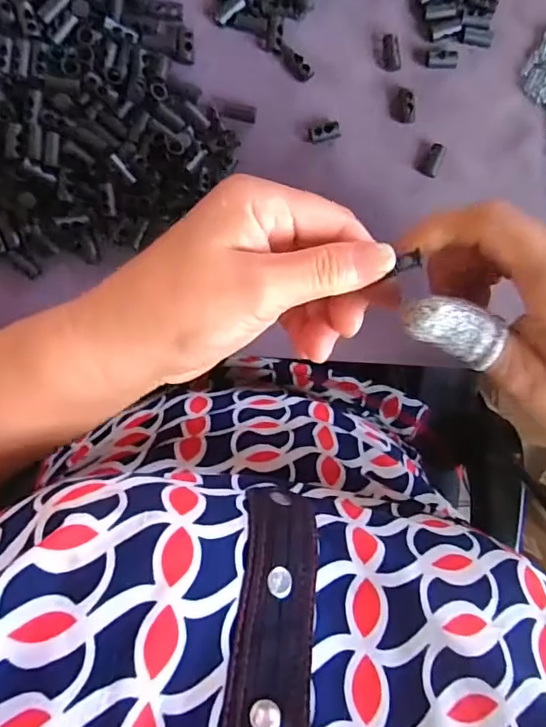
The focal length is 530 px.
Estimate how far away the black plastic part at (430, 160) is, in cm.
31.6
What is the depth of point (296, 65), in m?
0.30
